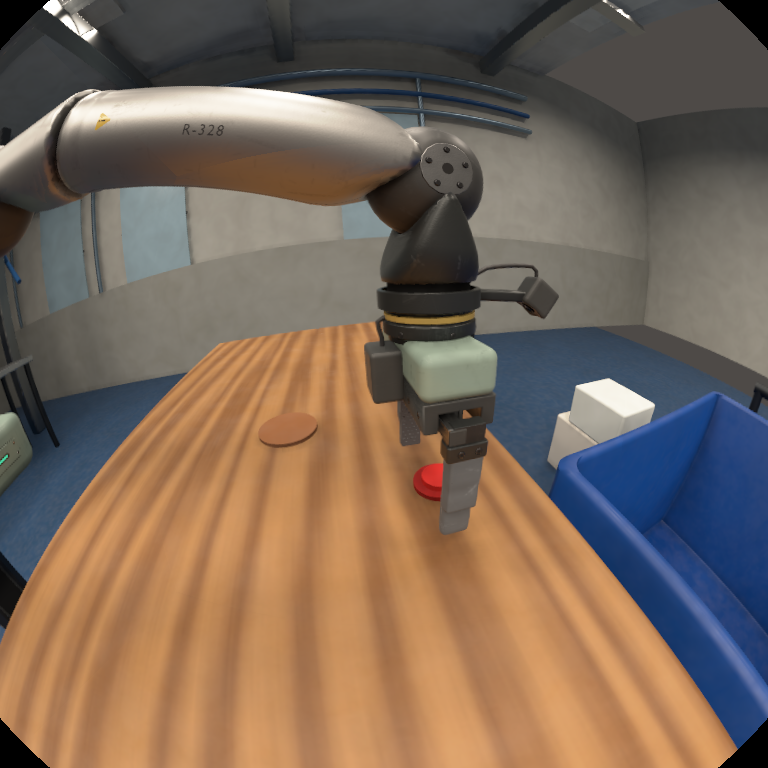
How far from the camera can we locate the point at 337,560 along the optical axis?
0.673 ft

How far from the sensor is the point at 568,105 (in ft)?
8.495

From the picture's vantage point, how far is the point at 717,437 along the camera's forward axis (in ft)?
1.731

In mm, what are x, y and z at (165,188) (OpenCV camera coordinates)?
(-2378, -2128, 2256)

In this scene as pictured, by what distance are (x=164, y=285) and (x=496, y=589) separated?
12.320 ft

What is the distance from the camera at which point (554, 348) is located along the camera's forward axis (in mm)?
3048

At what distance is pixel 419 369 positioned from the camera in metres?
0.162

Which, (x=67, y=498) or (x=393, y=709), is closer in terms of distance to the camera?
(x=393, y=709)

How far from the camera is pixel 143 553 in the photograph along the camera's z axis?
188 mm

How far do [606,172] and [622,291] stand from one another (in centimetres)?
200.3

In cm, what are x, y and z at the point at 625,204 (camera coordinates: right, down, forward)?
(401.1, -298.1, 334.8)

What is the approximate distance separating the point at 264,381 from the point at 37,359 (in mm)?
5225

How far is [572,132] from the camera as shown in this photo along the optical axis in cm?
278.6

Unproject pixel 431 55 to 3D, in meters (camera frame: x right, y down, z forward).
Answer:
(0.582, -4.023, 2.164)

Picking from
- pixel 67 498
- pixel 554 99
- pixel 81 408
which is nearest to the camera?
pixel 67 498

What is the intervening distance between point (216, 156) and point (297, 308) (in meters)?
3.200

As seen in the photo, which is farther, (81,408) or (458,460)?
(81,408)

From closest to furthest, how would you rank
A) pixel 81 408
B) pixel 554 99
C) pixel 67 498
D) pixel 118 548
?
pixel 118 548
pixel 67 498
pixel 81 408
pixel 554 99

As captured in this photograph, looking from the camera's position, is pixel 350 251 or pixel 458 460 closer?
pixel 458 460

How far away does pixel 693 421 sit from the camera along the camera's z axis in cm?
51.5

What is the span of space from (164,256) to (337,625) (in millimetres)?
3719

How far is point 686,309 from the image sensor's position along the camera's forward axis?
3.223 m

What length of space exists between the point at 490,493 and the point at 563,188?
4.671 meters
